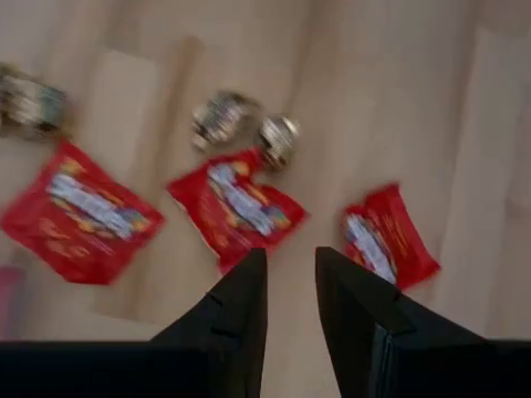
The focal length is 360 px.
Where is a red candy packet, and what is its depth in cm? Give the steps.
Location: (77, 219)
Edge pixels: (33, 183), (129, 260)
Size in pixels = √((129 − 33)² + (260 − 183)²) = 123 px
Real size ≈ 7.8 cm
Distance from the camera = focal length × real size ÷ size in pixels = 360 × 7.8 ÷ 123 = 22.8 cm
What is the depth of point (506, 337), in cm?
26.5
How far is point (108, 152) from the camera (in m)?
0.243
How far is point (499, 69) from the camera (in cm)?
28.6
